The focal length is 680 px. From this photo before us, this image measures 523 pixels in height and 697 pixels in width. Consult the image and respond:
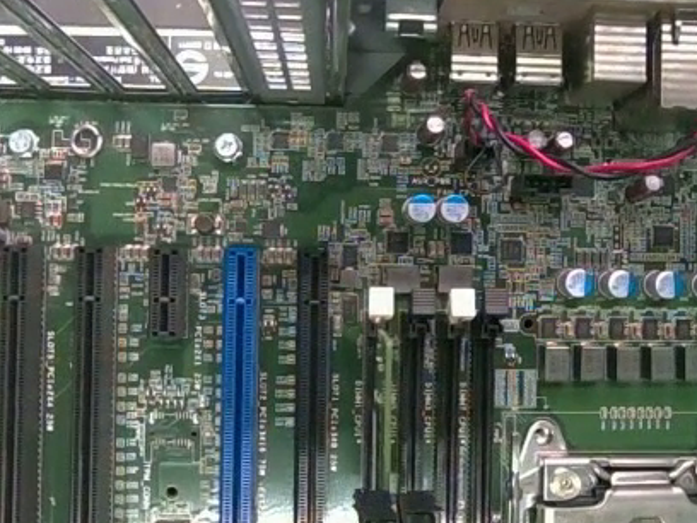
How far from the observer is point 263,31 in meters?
0.142

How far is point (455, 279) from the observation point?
7.56 inches

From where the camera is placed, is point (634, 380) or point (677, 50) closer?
point (677, 50)

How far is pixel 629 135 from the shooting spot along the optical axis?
19.9 cm

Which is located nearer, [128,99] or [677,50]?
[677,50]

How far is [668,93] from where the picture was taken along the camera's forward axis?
0.560 feet

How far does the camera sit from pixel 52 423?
0.628ft

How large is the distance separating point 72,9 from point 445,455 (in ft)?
0.483

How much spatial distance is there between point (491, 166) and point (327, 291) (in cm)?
6.0

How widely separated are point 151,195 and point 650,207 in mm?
147

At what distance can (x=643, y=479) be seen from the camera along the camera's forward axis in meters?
0.192

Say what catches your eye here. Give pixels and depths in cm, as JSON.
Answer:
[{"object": "metal processor socket", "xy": [641, 511], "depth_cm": 18.9}]

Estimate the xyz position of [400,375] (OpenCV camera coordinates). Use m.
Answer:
(0.015, 0.033, 0.194)

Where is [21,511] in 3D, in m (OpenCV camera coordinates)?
(-0.092, 0.070, 0.189)

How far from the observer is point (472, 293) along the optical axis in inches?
7.01

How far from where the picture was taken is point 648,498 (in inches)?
7.47

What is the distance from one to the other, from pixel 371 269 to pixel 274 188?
0.120ft
